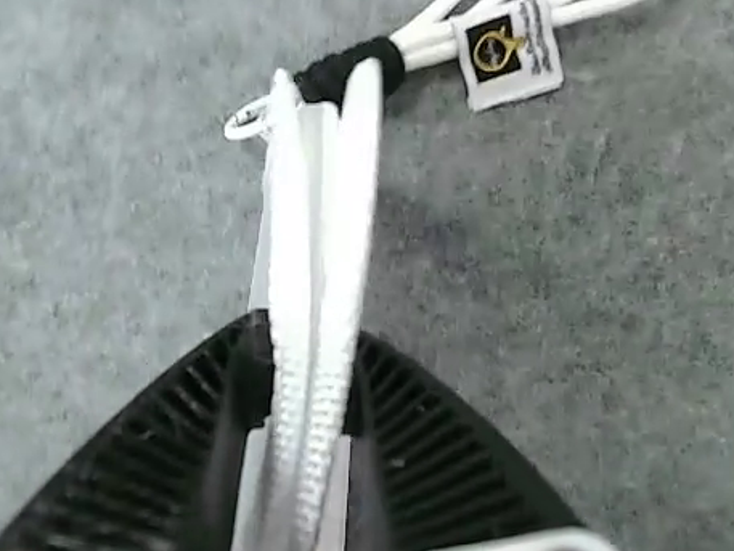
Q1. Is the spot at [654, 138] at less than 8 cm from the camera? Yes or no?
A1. no

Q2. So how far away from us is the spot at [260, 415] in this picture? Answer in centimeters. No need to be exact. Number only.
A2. 12

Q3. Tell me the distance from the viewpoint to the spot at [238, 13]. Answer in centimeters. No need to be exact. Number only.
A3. 19

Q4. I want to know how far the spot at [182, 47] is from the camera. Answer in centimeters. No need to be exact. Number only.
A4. 20

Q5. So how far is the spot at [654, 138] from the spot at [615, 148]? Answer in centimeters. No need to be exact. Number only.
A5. 1

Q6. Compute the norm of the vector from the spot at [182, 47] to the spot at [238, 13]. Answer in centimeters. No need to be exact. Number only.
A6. 2

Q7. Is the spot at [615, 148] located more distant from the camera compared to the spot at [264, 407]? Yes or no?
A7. yes

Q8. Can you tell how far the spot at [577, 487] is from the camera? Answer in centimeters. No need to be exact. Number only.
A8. 21

